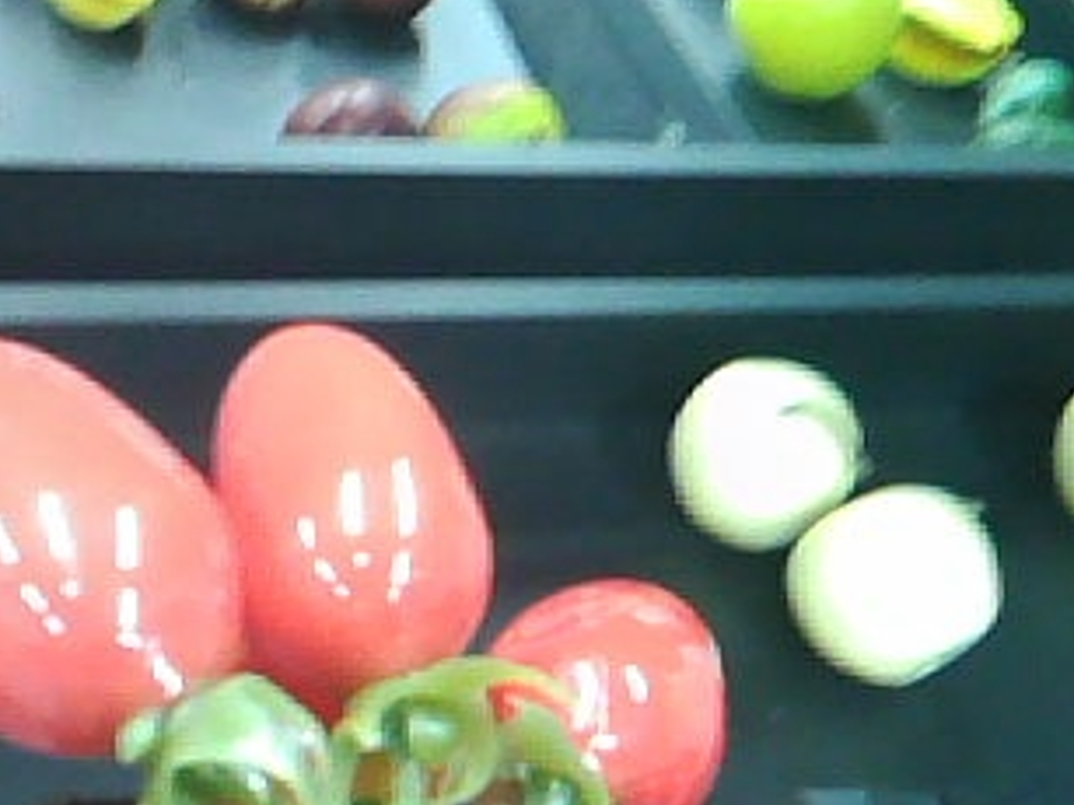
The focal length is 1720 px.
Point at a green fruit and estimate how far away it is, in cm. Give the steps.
Location: (813, 5)
Edge pixels: (729, 7), (900, 7)
Size in the image = 900 − 729 = 171 px
True size ≈ 10.7 cm
Distance = focal length × true size / size in the image = 1720 × 10.7 / 171 = 107.6 cm
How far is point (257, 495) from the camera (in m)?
0.138
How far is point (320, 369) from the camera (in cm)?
15.3
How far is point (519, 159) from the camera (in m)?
0.875
